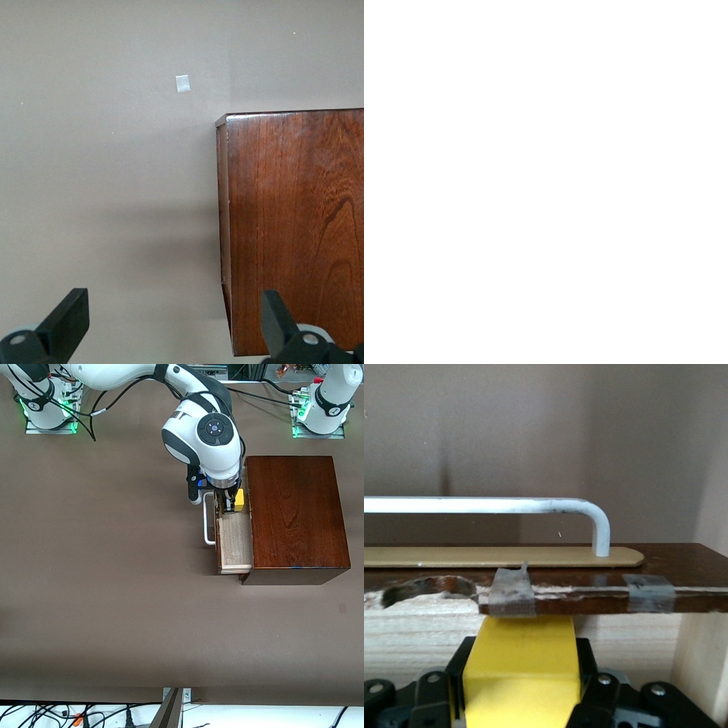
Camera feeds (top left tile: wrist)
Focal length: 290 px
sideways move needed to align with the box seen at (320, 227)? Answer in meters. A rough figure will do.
0.18 m right
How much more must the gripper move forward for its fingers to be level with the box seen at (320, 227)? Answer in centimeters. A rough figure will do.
23 cm
